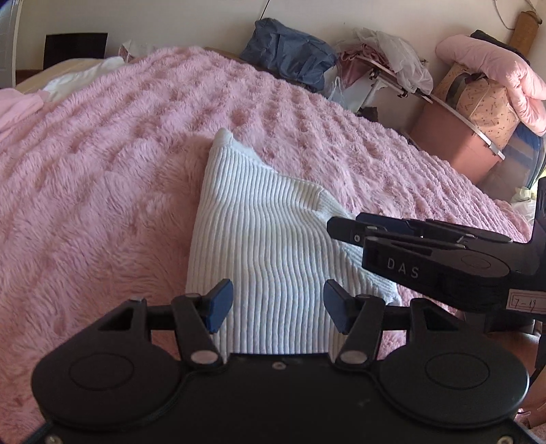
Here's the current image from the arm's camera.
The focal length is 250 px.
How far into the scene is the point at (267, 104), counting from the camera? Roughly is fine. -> I'd say 22 inches.
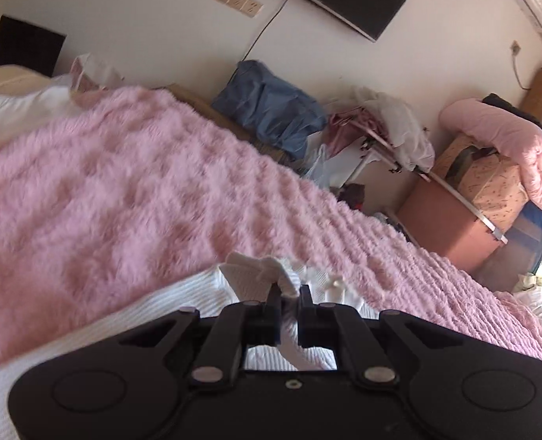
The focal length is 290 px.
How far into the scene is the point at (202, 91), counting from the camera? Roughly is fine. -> I'd say 57 inches.
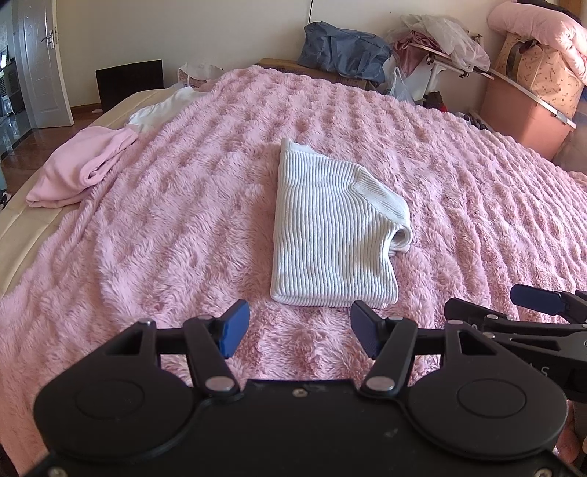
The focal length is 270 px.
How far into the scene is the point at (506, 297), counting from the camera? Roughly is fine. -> I'd say 14 inches.
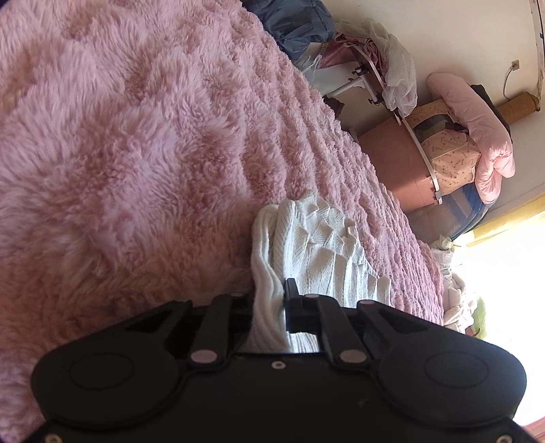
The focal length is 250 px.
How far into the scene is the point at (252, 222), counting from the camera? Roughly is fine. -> I'd say 7 inches.
